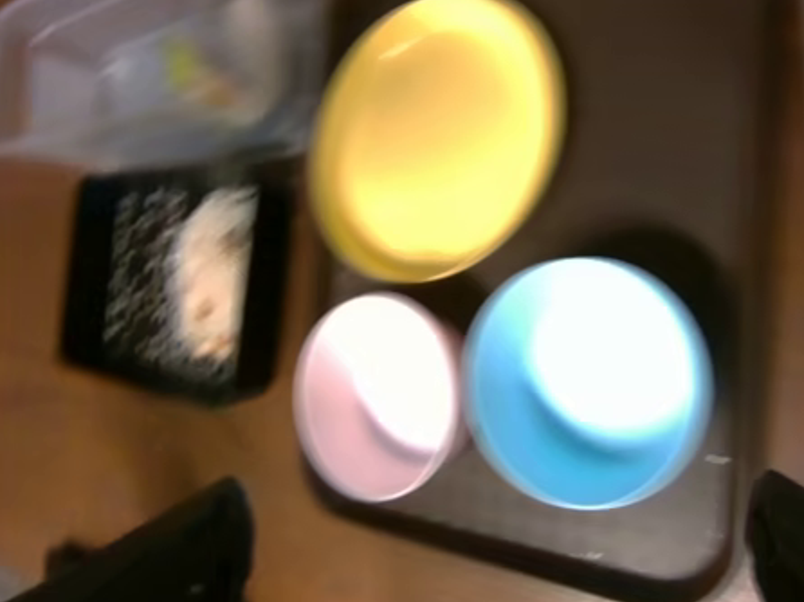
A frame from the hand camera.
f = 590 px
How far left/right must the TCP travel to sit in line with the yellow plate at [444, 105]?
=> 3.1 cm left
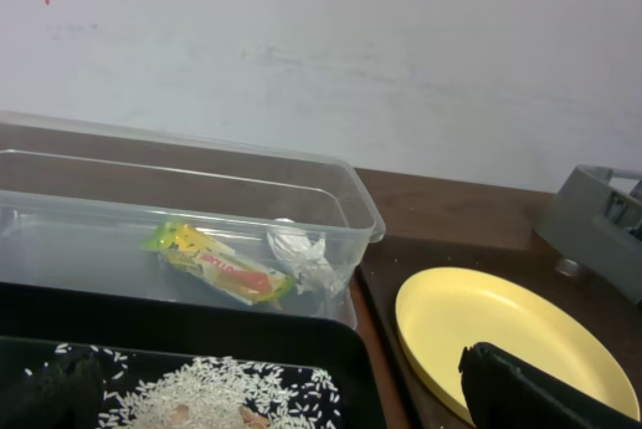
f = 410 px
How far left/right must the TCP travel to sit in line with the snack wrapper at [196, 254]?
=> 5.4 cm left
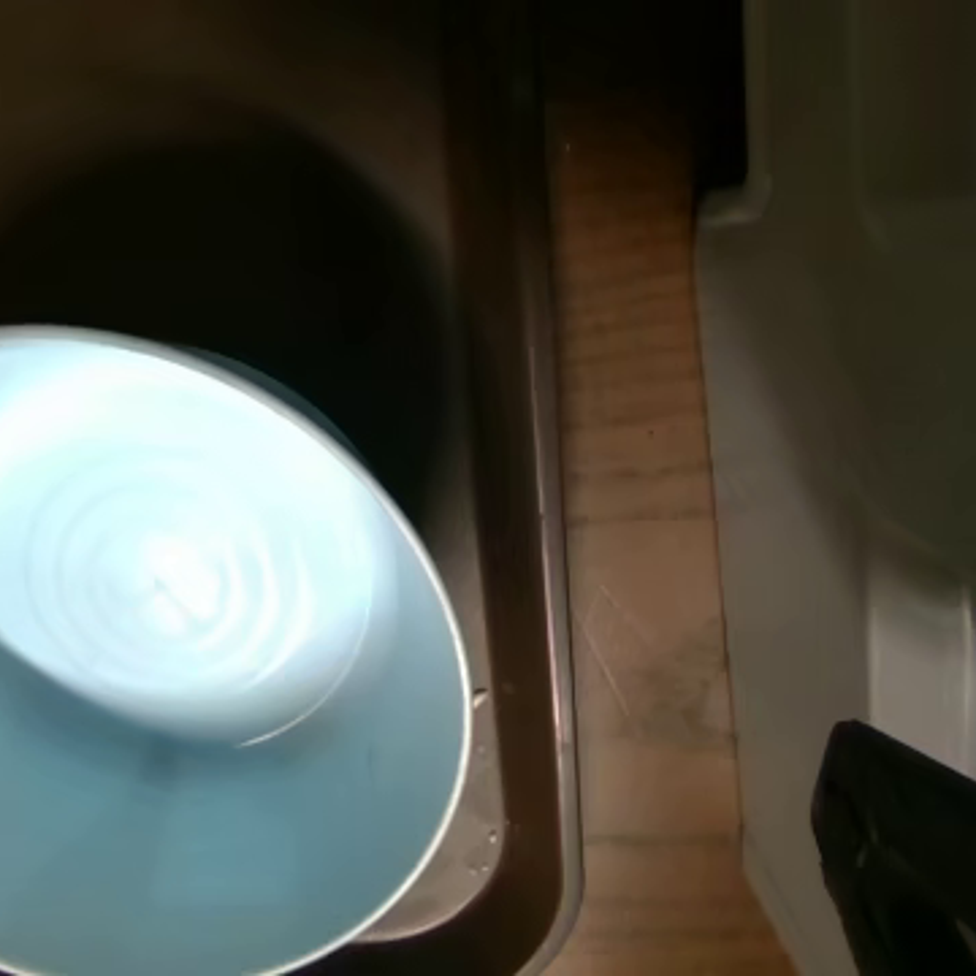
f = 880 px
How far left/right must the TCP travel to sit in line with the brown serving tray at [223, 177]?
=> 2.5 cm left
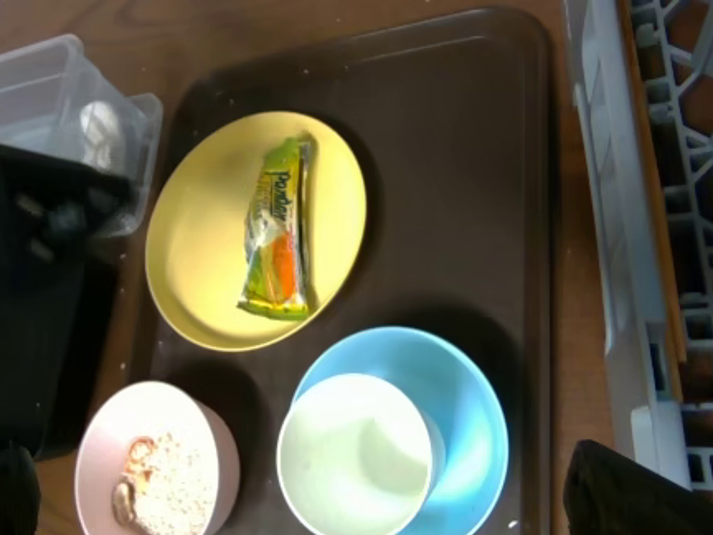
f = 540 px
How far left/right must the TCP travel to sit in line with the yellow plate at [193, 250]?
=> 8.0 cm left
